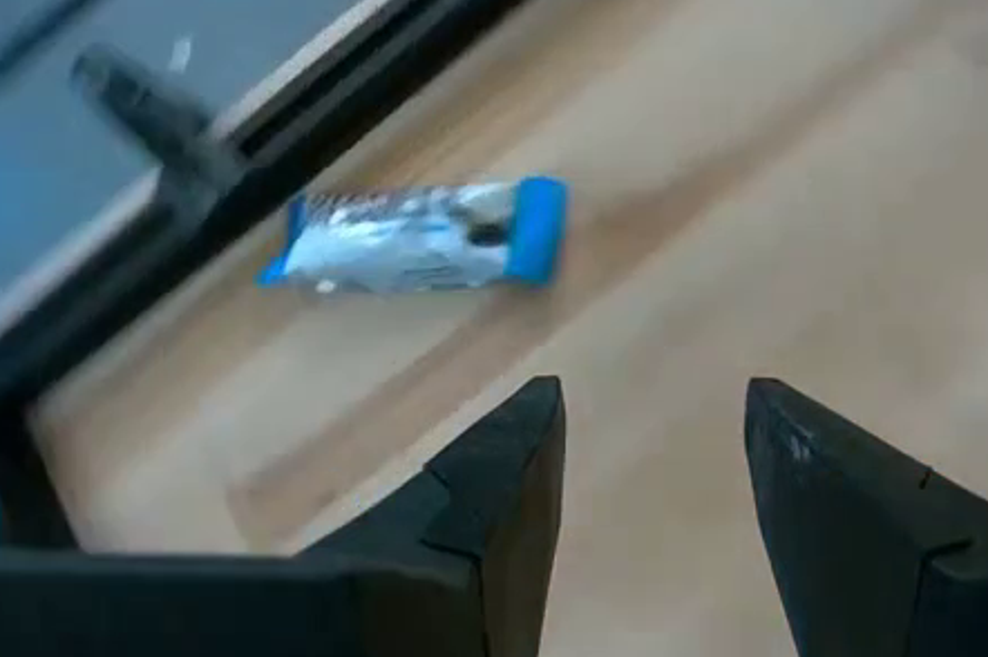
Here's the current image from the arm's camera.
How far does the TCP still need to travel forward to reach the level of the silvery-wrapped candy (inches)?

4.5

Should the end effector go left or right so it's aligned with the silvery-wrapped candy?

left

